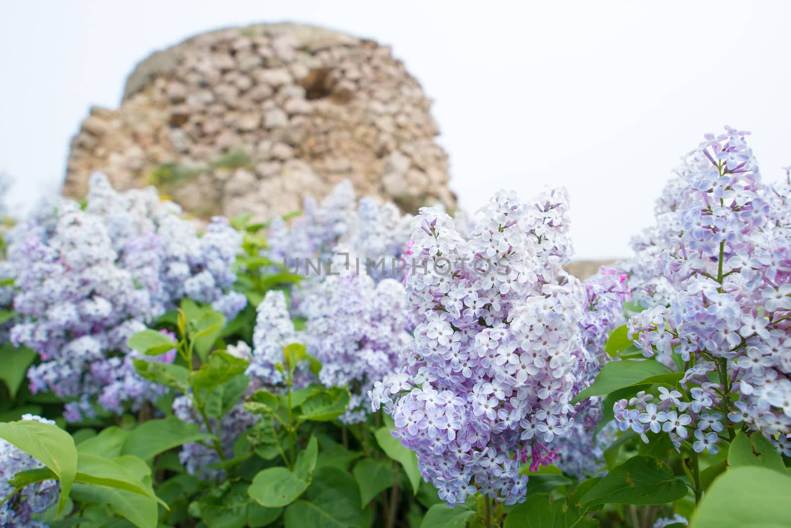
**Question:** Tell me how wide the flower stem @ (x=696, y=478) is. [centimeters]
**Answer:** That'd be about 0.4 cm.

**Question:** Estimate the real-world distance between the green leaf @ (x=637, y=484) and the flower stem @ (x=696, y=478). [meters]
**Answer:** It comes to 0.045 m.

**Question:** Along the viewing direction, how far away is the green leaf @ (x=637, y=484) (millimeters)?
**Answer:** It's roughly 413 mm from the lens.

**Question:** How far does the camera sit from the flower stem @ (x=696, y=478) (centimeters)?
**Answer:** Estimated at 42.4 cm.

